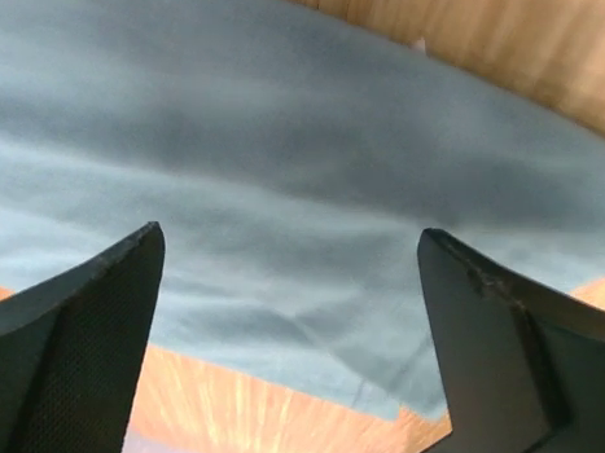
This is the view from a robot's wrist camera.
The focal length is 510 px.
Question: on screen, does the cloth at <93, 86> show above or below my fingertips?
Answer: above

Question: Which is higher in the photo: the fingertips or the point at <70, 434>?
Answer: the fingertips

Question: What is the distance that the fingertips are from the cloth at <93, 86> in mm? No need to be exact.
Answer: 74 millimeters

